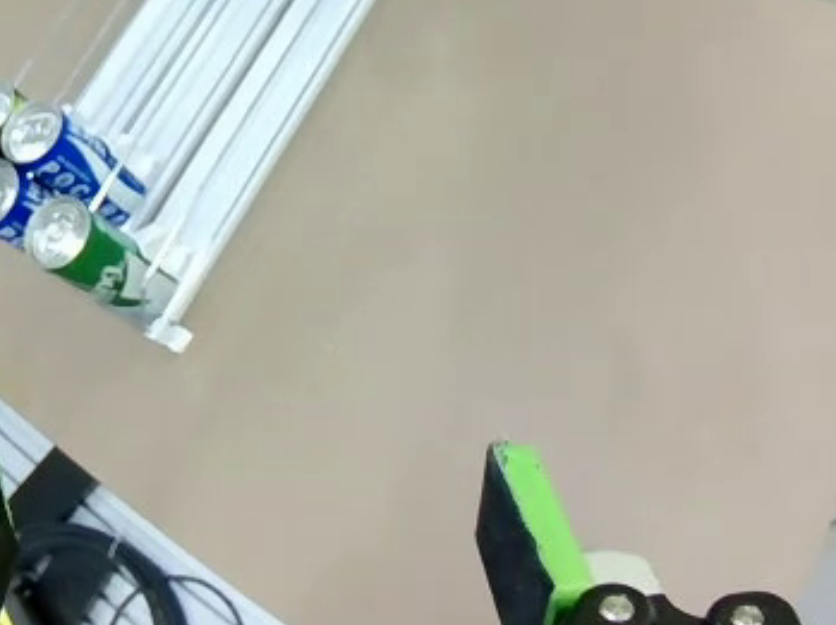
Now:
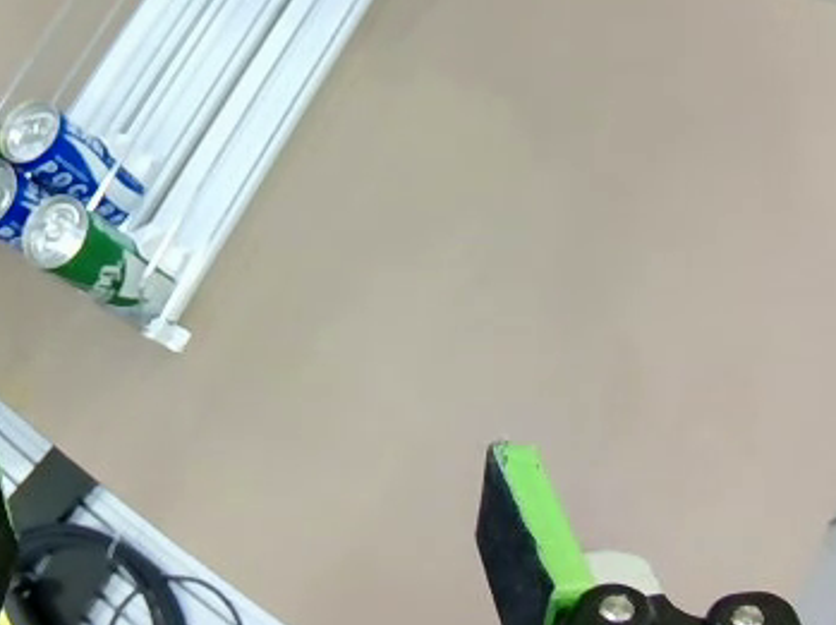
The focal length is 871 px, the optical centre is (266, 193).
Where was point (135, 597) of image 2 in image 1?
[136, 597]
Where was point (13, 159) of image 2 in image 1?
[15, 159]
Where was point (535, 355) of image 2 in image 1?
[536, 356]
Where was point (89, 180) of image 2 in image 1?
[91, 181]
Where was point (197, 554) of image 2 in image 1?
[198, 554]
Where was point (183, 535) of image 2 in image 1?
[184, 535]
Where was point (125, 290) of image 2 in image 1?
[127, 291]
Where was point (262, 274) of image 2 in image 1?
[264, 274]
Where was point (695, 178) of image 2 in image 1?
[697, 180]
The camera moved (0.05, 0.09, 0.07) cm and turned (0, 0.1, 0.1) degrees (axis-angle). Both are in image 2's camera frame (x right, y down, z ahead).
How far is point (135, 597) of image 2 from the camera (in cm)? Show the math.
Match in image 1: (136, 597)
Lens distortion: too large to triangulate
Estimated depth ≈ 74.5 cm
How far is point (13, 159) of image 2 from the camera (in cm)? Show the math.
Match in image 1: (15, 159)
Lens distortion: small
Corrected for the turn = (15, 159) rotated by (0, -0.1, -0.1) degrees = (13, 159)
Shift in x = 13 - 13 = 0 px, too small to triangulate
Estimated depth ≈ 60.7 cm
